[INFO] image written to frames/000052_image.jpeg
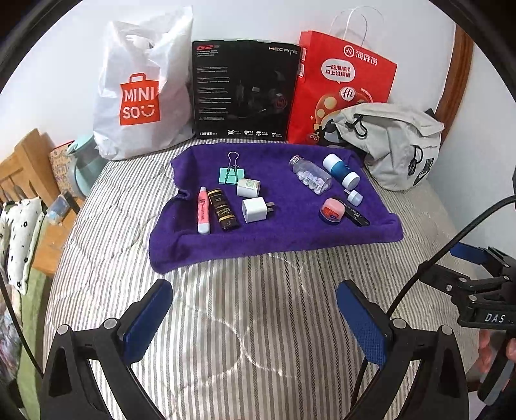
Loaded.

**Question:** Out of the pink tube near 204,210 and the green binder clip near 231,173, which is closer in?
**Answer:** pink tube

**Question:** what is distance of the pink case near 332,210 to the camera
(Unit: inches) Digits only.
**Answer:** 10.8

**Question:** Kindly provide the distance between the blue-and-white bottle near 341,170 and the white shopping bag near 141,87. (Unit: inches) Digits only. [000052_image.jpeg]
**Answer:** 15.8

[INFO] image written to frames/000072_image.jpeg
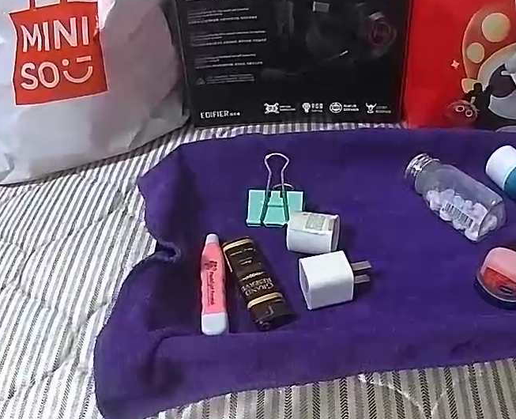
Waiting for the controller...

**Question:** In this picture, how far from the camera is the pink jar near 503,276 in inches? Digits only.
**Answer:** 10.8

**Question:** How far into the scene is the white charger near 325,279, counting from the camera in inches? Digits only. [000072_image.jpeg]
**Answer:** 11.4

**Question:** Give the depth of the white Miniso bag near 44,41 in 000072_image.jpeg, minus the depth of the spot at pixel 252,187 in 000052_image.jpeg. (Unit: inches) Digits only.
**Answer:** 3.1

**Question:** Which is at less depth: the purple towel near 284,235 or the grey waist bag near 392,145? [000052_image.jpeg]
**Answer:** purple towel

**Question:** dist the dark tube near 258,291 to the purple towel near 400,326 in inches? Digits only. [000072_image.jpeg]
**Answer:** 3.8

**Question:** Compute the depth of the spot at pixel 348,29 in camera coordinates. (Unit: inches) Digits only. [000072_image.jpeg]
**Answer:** 16.9

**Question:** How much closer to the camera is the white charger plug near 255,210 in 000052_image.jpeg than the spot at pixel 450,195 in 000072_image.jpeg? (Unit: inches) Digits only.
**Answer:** 3.0

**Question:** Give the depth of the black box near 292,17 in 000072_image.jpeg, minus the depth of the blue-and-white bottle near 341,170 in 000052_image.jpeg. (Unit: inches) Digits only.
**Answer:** 3.5

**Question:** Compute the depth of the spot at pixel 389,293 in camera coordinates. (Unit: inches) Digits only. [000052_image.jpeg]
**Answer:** 9.1

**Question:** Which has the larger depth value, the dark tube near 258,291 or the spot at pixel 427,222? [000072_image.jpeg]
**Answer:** spot at pixel 427,222

